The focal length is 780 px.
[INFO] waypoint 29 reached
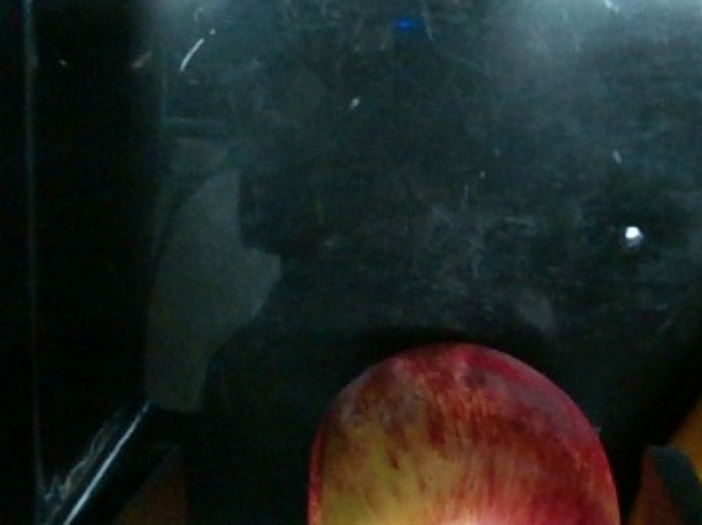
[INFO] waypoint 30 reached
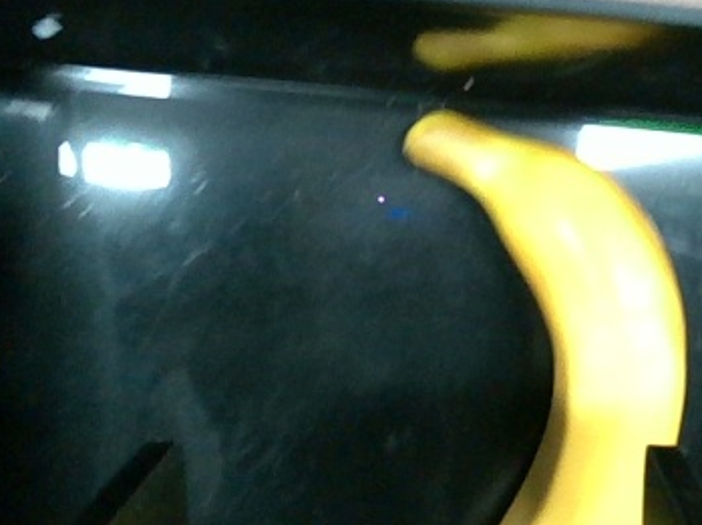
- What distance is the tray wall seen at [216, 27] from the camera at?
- Roughly 18.6 centimeters.
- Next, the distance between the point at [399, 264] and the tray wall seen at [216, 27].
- Roughly 9.3 centimeters.
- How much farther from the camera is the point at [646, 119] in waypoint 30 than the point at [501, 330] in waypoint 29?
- 3.1 centimeters.
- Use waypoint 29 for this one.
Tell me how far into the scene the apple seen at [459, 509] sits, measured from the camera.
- Roughly 14.5 centimeters.
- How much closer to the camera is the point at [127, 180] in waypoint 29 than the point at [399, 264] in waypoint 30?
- 4.5 centimeters.
